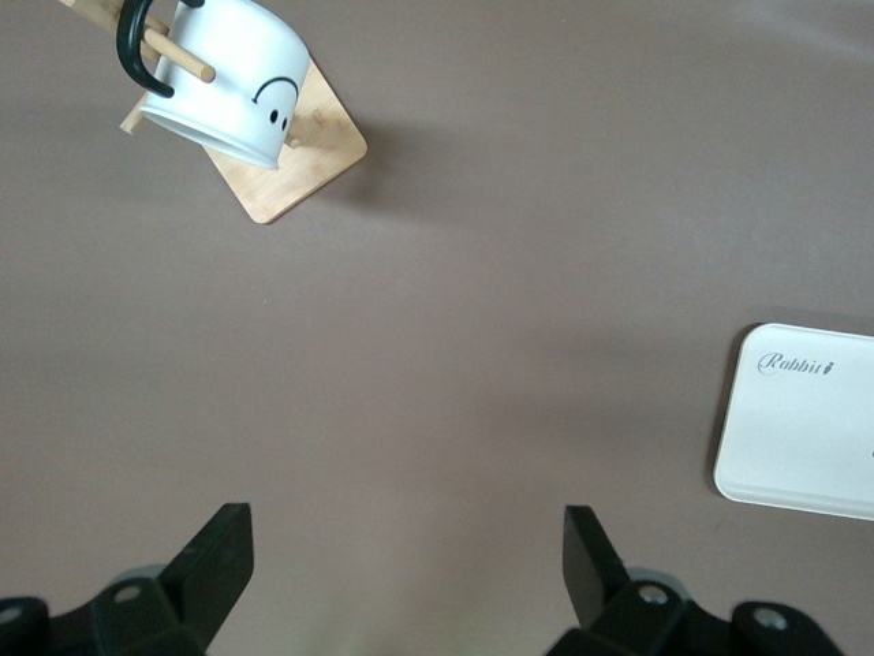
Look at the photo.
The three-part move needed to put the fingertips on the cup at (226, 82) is 13 centimetres left, 20 centimetres up and 18 centimetres forward.
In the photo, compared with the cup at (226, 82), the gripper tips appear lower.
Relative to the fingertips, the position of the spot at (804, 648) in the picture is lower.
